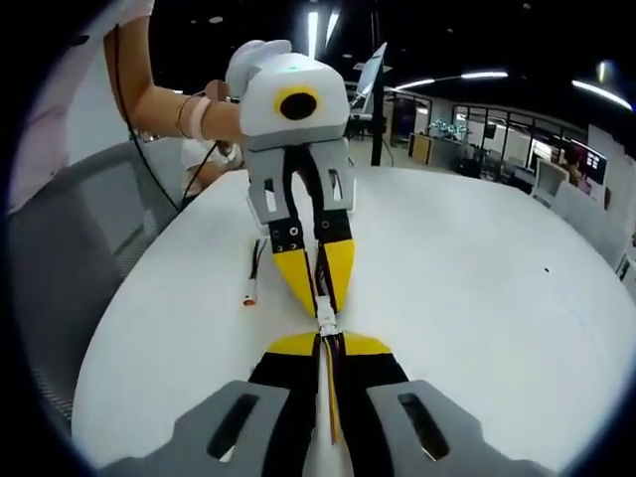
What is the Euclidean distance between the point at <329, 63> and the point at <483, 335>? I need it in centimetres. Estimated: 604.1 cm.
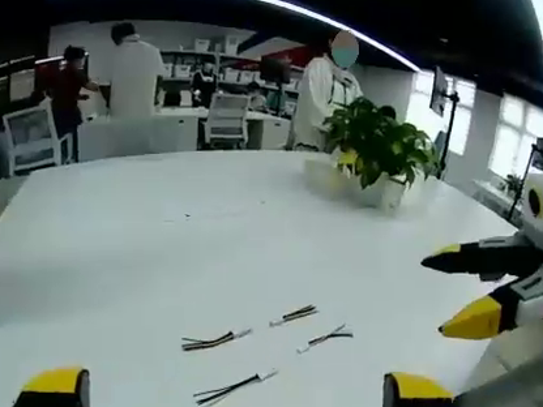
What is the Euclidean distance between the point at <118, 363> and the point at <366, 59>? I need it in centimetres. Estimated: 752.7 cm.
